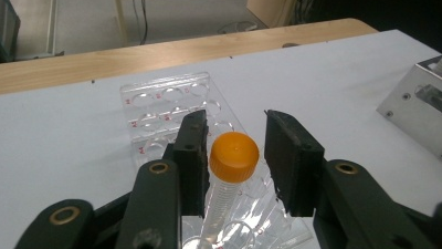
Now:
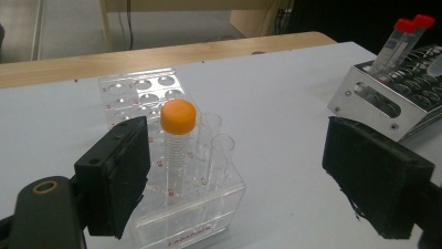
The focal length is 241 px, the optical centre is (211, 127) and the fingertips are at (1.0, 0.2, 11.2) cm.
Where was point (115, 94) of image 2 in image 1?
[140, 107]
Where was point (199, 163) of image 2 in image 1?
[250, 201]
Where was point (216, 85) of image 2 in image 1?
[247, 85]
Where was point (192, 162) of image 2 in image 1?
[242, 200]
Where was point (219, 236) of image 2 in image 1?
out of view
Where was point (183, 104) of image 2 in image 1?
[242, 142]
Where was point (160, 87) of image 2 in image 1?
[192, 97]
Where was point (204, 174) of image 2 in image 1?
[259, 219]
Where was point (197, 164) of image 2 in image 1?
[247, 203]
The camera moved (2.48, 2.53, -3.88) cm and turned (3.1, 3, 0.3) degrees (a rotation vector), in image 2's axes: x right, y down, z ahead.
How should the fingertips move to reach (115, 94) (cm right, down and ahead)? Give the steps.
Match in image 1: (140, 107)
Lens distortion: small
Without the rotation = (140, 107) rotated by (-3.1, -3, -0.3) degrees = (126, 120)
Disparity in y = 120 − 94 = 26 px
Pixels from centre = 120 − 127 = -7 px
Depth = (focal length × move down − pixels from centre × move ahead) ÷ disparity = (241 × 2.53 − (-7) × (-3.88)) ÷ 26 = (609.73 − 27.16) ÷ 26 = 582.57 ÷ 26 = 22.4 cm
Right of the camera = (x − centre x) × depth ÷ focal length = (115 − 211) × 22.4 ÷ 241 = -8.9 cm
Down from the camera = (y − centre y) × depth ÷ focal length = (94 − 127) × 22.4 ÷ 241 = -3.1 cm
From the fingertips = (right, down, depth) − fingertips = (-8.9, -3.1, 22.4) − (1.0, 0.2, 11.2) = (-9.9, -3.3, 11.2) cm
Between the fingers? no
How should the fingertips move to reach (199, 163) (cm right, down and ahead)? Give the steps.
Match in image 1: (250, 201)
Lens distortion: small
Without the rotation = (250, 201) rotated by (-3.1, -3, -0.3) degrees = (238, 215)
Disparity in y = 215 − 163 = 52 px
Pixels from centre = 215 − 127 = 88 px
Depth = (focal length × move down − pixels from centre × move ahead) ÷ disparity = (241 × 2.53 − 88 × (-3.88)) ÷ 52 = (609.73 − (-341.44)) ÷ 52 = 951.17 ÷ 52 = 18.3 cm
Right of the camera = (x − centre x) × depth ÷ focal length = (199 − 211) × 18.3 ÷ 241 = -0.9 cm
Down from the camera = (y − centre y) × depth ÷ focal length = (163 − 127) × 18.3 ÷ 241 = 2.7 cm
From the fingertips = (right, down, depth) − fingertips = (-0.9, 2.7, 18.3) − (1.0, 0.2, 11.2) = (-1.9, 2.5, 7.1) cm
Between the fingers? no
